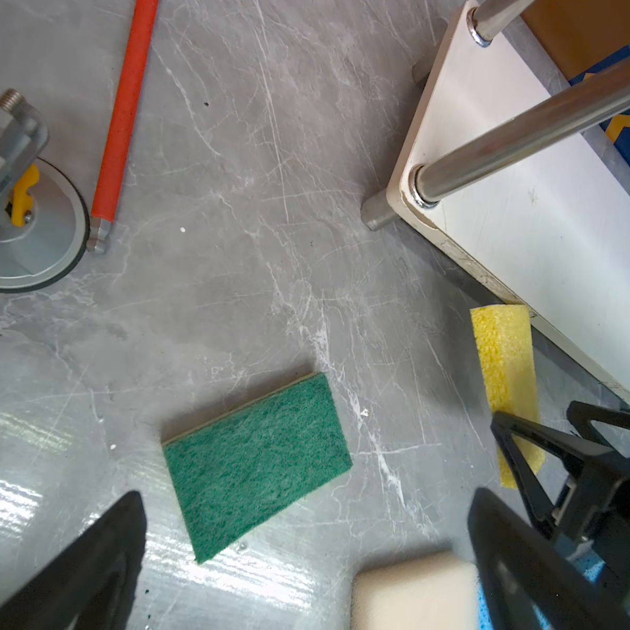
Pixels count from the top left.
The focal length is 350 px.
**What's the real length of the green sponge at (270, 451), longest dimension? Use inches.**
Best guess, 4.3 in.

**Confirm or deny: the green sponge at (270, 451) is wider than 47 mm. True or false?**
True.

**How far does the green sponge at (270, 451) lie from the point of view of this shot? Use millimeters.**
It's 228 mm away.

